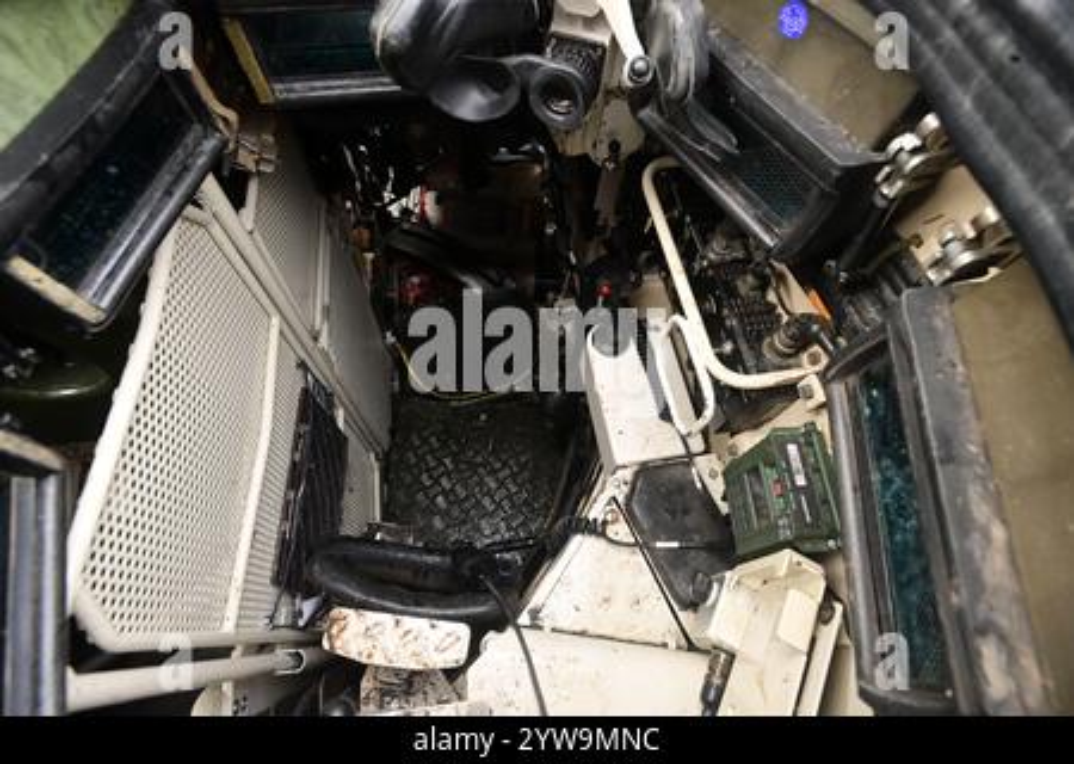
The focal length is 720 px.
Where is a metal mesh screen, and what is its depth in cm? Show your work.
Location: (182, 452)
Opposite edges: (149, 633), (211, 237)
Span in pixels = sqrt((211 - 149)**2 + (633 - 237)**2) = 401 px
Physical span ~ 49.2 cm
Depth = focal length * physical span / span in pixels = 720 * 49.2 / 401 = 88.3 cm
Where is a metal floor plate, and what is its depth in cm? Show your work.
Location: (471, 471)
Opposite edges: (387, 476), (559, 466)
Span in pixels = sqrt((559 - 387)**2 + (476 - 466)**2) = 172 px
Physical span ~ 44.9 cm
Depth = focal length * physical span / span in pixels = 720 * 44.9 / 172 = 188.0 cm
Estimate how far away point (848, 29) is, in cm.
88.5
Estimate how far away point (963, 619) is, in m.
0.579
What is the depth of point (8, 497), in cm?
63.8
